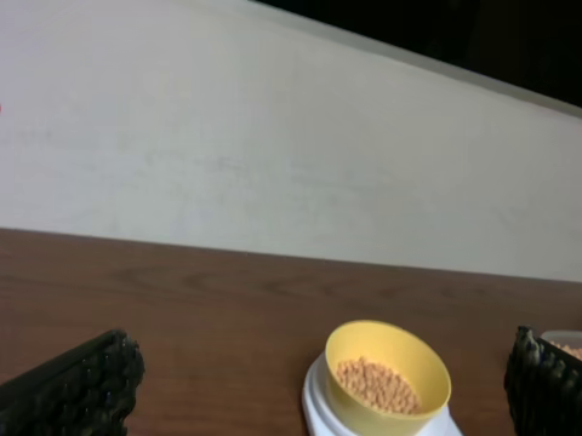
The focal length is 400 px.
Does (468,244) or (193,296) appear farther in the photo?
(468,244)

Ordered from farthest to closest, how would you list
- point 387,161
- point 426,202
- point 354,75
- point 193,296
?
point 426,202 > point 387,161 > point 354,75 > point 193,296

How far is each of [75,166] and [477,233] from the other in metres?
0.707

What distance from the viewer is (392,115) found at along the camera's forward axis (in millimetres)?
629

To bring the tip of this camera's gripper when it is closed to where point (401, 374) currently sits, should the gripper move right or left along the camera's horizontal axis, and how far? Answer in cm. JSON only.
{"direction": "right", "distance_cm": 10.6}

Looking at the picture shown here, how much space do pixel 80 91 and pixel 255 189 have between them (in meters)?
0.264

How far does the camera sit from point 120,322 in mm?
452

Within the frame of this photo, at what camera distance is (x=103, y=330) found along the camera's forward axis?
435 millimetres

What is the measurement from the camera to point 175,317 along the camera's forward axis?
0.477 meters

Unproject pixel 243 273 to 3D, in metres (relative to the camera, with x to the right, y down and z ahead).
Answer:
(-0.070, 0.083, 0.606)

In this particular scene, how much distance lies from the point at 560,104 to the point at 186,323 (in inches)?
29.39

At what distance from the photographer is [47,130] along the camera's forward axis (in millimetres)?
539

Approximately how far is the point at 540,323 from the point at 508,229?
20.4 cm

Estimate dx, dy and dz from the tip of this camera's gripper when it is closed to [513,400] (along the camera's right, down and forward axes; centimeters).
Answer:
(4.6, 1.1, -0.4)

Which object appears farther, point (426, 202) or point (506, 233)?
point (506, 233)

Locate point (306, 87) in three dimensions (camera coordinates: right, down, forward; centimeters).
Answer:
(2.4, -19.3, 58.4)

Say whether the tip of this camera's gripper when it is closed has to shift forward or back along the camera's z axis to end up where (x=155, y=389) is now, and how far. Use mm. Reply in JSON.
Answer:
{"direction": "forward", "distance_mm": 284}

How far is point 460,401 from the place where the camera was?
1.453 ft

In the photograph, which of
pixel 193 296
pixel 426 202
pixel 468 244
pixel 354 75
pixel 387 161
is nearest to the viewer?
pixel 193 296

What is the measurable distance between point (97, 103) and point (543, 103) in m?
0.734

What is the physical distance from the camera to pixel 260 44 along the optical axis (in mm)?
549

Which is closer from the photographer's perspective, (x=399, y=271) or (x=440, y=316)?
(x=440, y=316)

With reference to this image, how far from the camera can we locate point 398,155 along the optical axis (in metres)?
0.660

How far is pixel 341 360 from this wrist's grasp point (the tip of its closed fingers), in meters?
0.318

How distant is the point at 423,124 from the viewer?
64.8cm

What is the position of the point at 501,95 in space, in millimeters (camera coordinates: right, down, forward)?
(369, -216, 657)
